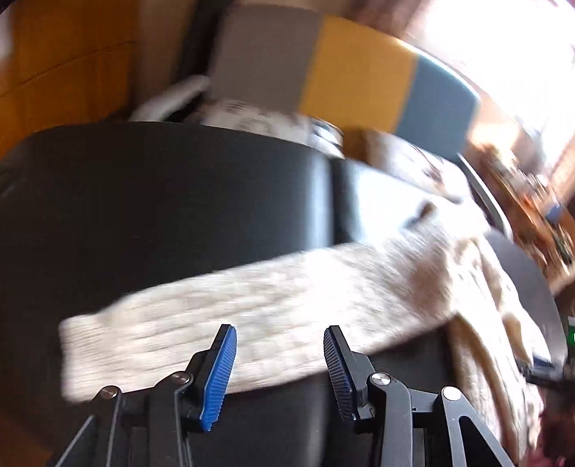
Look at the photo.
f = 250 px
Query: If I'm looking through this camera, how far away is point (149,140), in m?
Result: ~0.456 m
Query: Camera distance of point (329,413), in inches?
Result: ~7.6 in
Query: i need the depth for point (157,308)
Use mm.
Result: ~227 mm
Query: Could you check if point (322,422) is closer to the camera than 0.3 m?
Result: Yes
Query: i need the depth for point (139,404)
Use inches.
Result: ~2.3 in
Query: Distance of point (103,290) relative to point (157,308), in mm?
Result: ~78 mm
